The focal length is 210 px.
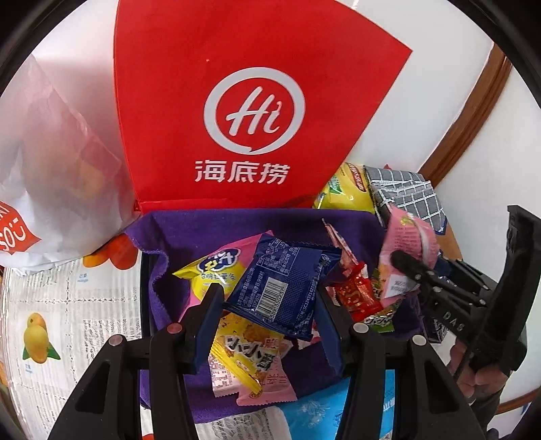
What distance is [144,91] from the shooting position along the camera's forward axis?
102 millimetres

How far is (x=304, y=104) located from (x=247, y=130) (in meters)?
0.053

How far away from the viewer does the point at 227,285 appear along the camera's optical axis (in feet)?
0.501

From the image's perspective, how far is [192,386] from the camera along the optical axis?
0.491 ft

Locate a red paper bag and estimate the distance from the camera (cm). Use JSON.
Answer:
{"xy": [236, 101], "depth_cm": 13.5}

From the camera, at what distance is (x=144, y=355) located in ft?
0.199

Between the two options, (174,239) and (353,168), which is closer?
(174,239)

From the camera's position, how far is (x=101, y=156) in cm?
15.4

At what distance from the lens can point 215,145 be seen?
166mm

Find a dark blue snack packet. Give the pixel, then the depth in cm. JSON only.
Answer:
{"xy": [280, 288], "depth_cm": 11.0}

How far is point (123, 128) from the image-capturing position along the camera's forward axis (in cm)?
12.0

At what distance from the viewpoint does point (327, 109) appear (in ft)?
0.503

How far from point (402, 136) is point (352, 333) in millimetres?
472

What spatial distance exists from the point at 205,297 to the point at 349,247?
220 millimetres

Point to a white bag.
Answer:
[50, 162]

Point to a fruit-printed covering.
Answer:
[68,321]

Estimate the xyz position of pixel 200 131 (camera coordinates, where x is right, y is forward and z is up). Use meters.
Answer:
(-0.054, 0.150, 0.085)

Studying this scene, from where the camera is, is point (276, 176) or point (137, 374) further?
point (276, 176)

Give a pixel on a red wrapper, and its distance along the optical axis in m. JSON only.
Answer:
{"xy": [355, 290], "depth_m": 0.221}

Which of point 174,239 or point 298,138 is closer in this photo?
point 298,138

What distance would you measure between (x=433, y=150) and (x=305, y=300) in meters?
0.622

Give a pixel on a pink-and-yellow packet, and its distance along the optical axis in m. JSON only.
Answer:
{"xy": [219, 273], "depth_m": 0.159}

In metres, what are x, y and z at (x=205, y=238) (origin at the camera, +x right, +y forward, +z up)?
(-0.071, 0.238, -0.003)
